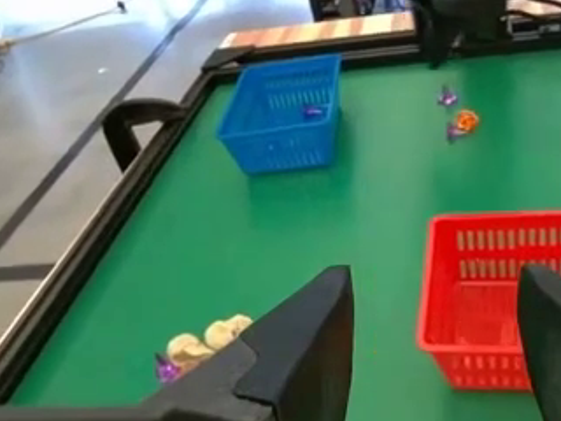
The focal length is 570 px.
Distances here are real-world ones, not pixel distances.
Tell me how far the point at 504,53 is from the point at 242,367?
26.88 inches

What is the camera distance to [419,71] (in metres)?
0.680

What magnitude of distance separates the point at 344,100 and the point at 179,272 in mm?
289

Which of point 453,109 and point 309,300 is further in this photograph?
point 453,109

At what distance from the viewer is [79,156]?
257.4cm

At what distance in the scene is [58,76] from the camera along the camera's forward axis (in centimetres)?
341.5

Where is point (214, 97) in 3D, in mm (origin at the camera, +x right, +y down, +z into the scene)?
(-82, -148, 764)

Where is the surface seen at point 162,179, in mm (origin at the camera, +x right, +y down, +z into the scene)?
(-122, -33, 637)

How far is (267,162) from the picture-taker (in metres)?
0.572

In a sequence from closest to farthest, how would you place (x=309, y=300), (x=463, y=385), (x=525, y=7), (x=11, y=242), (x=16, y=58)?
(x=309, y=300) < (x=463, y=385) < (x=525, y=7) < (x=11, y=242) < (x=16, y=58)

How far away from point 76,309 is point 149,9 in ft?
12.580

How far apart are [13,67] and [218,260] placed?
3.642 meters

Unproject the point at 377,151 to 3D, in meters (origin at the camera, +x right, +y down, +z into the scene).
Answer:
(0.100, -0.060, 0.569)

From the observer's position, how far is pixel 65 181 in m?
2.436

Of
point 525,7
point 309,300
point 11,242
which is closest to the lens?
point 309,300

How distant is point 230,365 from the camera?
7.0 cm

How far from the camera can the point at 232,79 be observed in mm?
774

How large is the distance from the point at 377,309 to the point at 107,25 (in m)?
3.925

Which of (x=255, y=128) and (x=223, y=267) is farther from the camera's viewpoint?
(x=255, y=128)

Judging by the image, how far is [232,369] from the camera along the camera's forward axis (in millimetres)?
70

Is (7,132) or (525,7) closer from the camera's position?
(525,7)

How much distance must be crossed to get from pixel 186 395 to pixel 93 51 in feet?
12.535

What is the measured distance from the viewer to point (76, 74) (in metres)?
3.376
